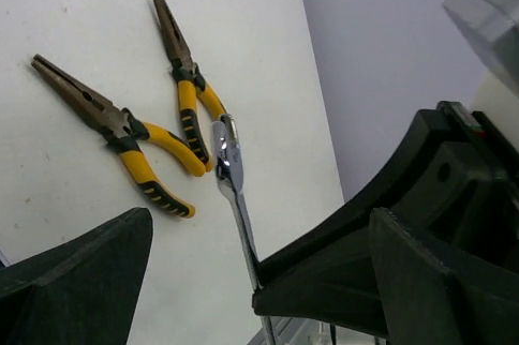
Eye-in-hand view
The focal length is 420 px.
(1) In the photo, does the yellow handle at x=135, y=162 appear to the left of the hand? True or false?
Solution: True
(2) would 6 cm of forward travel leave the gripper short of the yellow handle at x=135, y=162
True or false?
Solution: True
